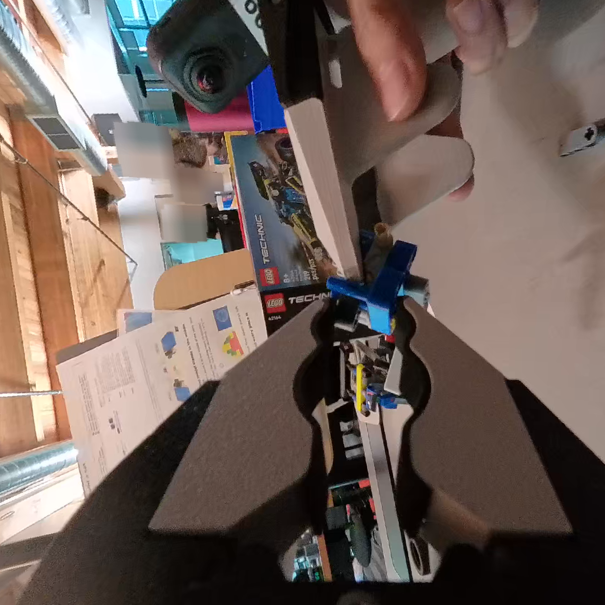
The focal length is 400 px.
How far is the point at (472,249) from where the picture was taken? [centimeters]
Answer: The depth is 26.0 centimetres.
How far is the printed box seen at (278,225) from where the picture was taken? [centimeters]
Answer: The depth is 46.7 centimetres.
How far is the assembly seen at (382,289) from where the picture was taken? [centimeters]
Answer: The depth is 13.5 centimetres.
